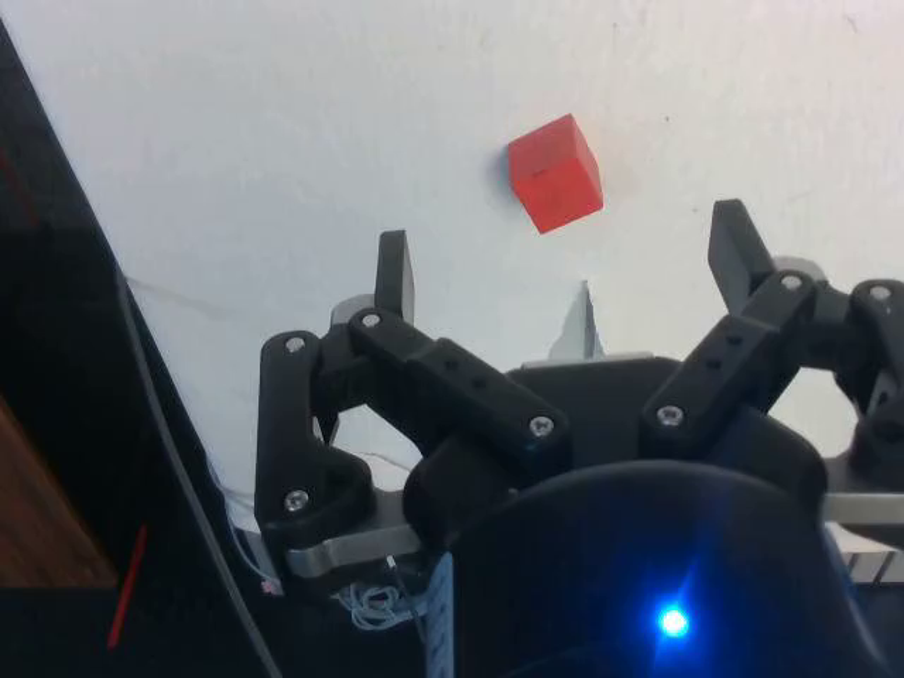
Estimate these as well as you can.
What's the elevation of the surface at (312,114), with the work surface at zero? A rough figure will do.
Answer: Roughly 0 centimeters.
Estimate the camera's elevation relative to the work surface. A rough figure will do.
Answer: Roughly 53 centimeters.
